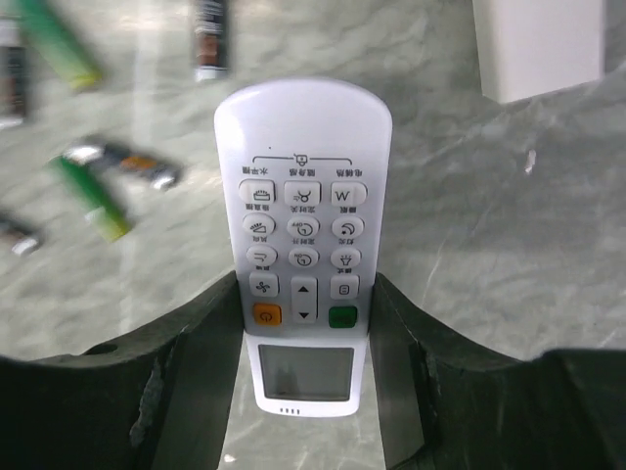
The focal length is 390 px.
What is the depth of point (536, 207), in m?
0.16
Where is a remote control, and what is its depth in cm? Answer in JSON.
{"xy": [302, 195], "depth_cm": 11.0}
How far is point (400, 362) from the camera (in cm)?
7.9
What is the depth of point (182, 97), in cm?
15.6
